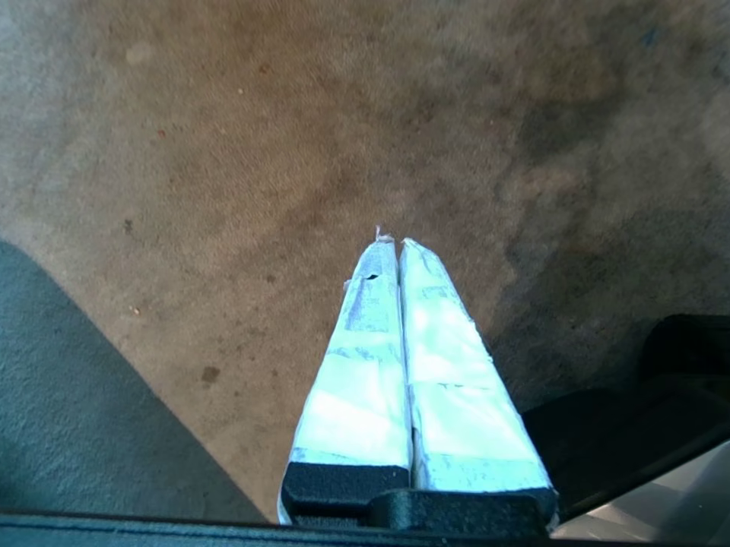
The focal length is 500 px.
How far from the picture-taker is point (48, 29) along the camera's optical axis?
18.64 inches

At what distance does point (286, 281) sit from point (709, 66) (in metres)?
0.47

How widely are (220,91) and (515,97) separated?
0.960 ft

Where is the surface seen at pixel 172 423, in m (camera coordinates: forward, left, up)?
(0.588, 0.236, -0.183)

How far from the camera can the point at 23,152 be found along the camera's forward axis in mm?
505

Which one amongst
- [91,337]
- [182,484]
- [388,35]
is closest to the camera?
[388,35]

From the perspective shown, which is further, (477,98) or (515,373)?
(515,373)

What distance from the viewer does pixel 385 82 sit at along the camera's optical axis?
0.49m

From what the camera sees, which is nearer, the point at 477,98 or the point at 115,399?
the point at 477,98

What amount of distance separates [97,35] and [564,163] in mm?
482

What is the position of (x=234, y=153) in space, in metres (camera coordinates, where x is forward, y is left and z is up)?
(0.505, 0.136, 0.124)

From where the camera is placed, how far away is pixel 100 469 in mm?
605

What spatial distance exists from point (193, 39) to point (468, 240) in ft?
1.12

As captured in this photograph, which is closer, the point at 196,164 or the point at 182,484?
the point at 196,164

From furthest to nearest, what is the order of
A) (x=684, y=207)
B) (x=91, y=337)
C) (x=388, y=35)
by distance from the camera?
(x=91, y=337) > (x=684, y=207) > (x=388, y=35)

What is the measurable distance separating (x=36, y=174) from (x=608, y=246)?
613 mm

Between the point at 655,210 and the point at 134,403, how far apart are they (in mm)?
623

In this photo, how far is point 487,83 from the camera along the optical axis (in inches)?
19.18

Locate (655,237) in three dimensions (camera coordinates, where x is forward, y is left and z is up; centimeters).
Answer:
(52.6, -30.4, 3.8)

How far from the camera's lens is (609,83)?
1.598 ft

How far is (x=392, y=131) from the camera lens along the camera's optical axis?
50.0cm

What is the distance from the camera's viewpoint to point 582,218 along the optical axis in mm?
522

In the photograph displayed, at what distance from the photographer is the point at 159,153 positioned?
504 mm
